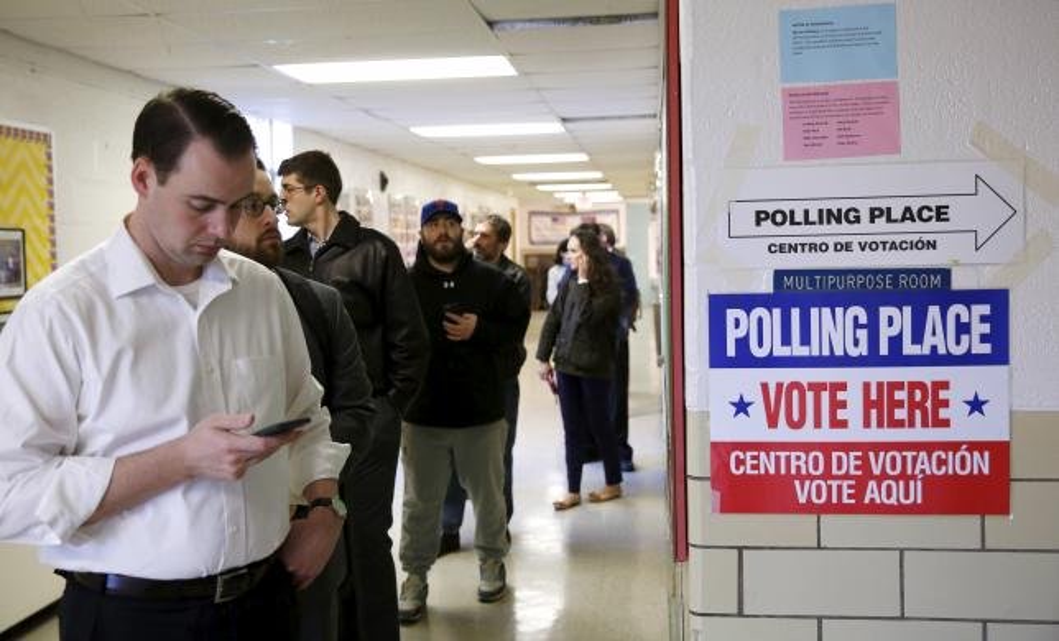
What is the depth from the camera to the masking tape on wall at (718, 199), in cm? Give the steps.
Edges: (738, 124), (703, 263)
True span parallel to the image plane ≈ 23.1 cm
Apparent span = √((738 − 703)² + (263 − 124)²) = 143 px
Focal length ≈ 970 px
Depth = focal length × true span ÷ apparent span = 970 × 23.1 ÷ 143 = 156.7 cm
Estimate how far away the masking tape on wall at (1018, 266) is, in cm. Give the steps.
Edges: (991, 287), (1051, 232)
True span parallel to the image plane ≈ 12.9 cm
Apparent span = √((1051 − 991)² + (287 − 232)²) = 81 px
Depth = focal length × true span ÷ apparent span = 970 × 12.9 ÷ 81 = 154.5 cm
